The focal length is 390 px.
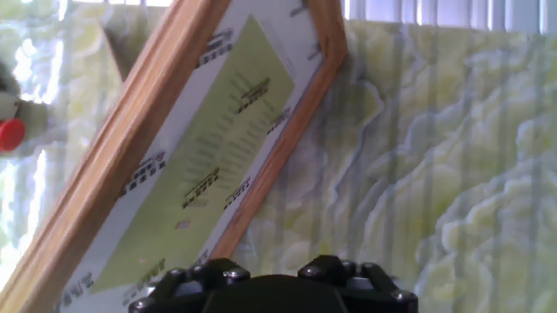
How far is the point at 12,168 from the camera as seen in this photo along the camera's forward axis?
1.384 ft

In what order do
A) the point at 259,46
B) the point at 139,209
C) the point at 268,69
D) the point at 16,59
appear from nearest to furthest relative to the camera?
the point at 139,209, the point at 259,46, the point at 268,69, the point at 16,59

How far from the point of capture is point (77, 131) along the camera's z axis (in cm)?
42.4

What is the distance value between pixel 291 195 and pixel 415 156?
14.2 centimetres

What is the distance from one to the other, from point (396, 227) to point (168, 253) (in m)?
0.25

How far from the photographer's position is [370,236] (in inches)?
16.92

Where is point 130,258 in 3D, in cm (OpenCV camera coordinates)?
(-9.6, 6.7, 25.2)

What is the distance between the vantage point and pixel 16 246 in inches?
16.55

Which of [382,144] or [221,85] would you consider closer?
[221,85]

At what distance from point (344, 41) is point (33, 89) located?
33.3cm

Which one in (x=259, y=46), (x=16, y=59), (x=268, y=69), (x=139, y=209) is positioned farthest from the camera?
(x=16, y=59)

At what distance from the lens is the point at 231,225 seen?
1.306 ft

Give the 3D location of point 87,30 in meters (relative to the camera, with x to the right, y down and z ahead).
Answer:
(-0.209, -0.132, 0.426)

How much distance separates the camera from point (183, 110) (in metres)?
0.22

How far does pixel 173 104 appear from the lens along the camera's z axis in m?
0.20

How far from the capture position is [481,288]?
16.98 inches

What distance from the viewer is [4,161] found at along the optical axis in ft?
1.38

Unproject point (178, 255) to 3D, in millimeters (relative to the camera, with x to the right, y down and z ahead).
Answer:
(-84, 84, 323)

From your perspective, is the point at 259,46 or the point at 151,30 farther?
the point at 151,30

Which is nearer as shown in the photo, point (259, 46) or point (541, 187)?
point (259, 46)

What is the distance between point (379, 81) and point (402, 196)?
12.9 cm

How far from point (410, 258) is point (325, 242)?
9.5 cm

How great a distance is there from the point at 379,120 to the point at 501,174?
0.481 ft
